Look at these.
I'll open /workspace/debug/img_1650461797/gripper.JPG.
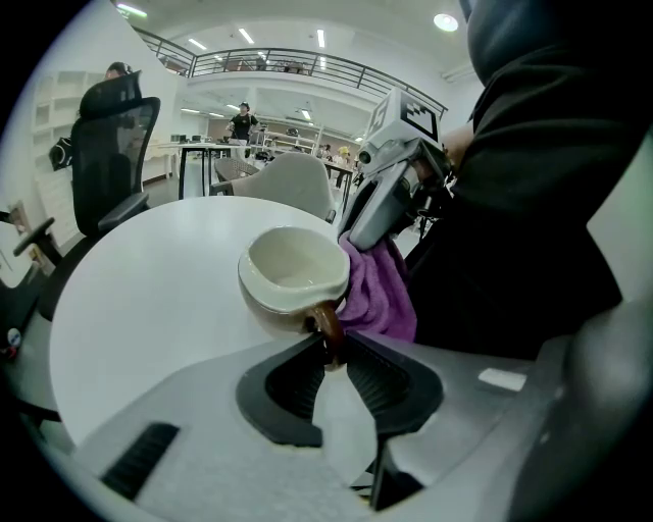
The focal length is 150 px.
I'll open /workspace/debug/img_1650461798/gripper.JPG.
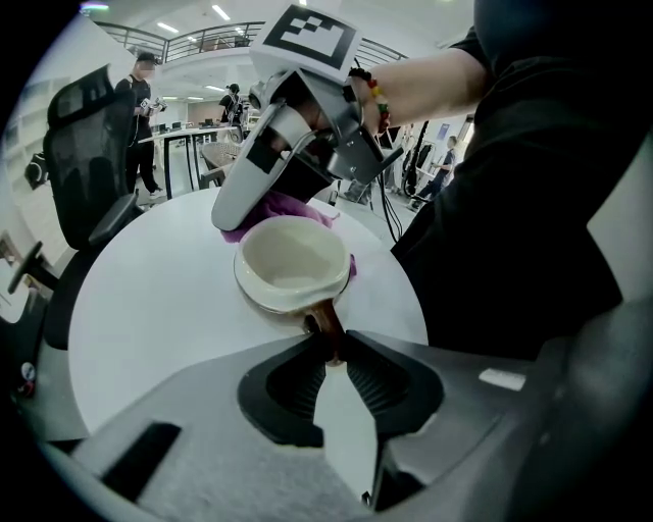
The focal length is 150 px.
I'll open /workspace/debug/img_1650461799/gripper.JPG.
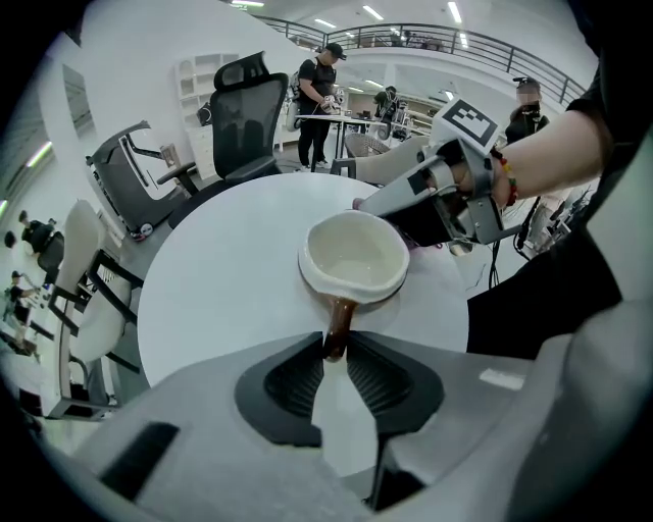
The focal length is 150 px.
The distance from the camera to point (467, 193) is 13.4cm.
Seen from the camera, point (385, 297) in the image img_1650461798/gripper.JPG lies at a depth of 20.6cm.
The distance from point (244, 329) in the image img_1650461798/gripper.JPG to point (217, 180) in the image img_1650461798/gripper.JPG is 63.9cm.
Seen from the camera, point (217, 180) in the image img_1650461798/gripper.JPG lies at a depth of 48.9cm.
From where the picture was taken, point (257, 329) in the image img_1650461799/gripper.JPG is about 15.1cm away.
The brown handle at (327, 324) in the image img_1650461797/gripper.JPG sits 9.7cm from the camera.
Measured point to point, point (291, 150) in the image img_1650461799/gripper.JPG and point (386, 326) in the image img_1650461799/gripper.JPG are 349.5cm apart.
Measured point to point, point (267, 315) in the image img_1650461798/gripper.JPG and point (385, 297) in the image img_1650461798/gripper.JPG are 15.3cm apart.
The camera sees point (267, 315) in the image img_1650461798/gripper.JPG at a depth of 14.8cm.
